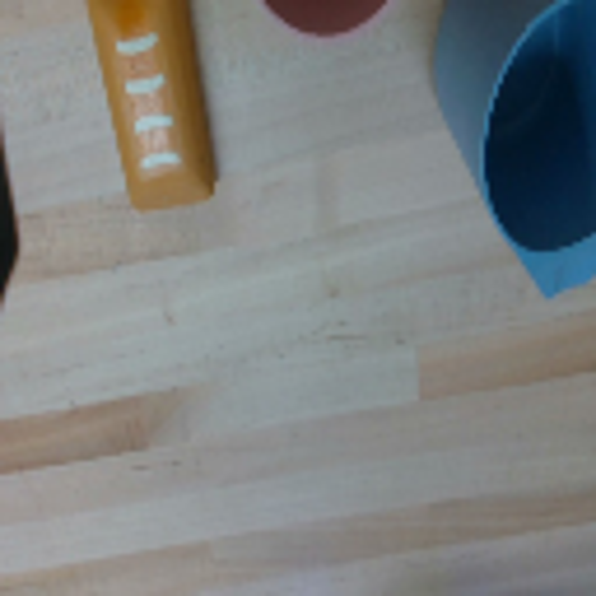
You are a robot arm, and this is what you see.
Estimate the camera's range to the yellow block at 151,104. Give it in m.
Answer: 0.298 m.
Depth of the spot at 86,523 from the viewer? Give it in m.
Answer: 0.421 m.
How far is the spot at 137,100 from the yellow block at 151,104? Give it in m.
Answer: 0.007 m.
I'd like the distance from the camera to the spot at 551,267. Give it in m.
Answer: 0.273 m.
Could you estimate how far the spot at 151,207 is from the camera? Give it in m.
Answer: 0.321 m.
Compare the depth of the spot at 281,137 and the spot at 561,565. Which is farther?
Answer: The spot at 561,565.
